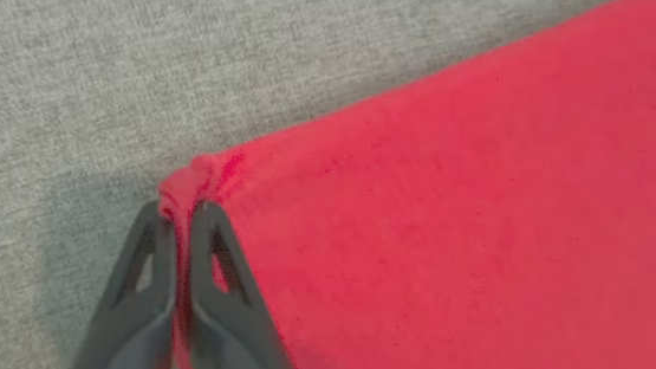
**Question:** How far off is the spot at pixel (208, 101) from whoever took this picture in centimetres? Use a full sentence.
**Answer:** From the lens, the spot at pixel (208, 101) is about 13.2 centimeters away.

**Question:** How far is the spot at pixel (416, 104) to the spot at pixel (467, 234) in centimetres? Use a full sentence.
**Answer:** The estimated distance from the spot at pixel (467, 234) to the spot at pixel (416, 104) is 3.3 centimeters.

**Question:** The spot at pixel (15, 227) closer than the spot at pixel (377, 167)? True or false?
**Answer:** true

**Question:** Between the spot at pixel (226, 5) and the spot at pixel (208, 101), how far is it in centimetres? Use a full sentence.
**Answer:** Taking depth into account, the spot at pixel (208, 101) and the spot at pixel (226, 5) are 2.4 centimeters apart.

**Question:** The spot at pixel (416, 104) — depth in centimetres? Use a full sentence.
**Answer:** Relative to the camera, the spot at pixel (416, 104) sits at a depth of 14.6 centimeters.

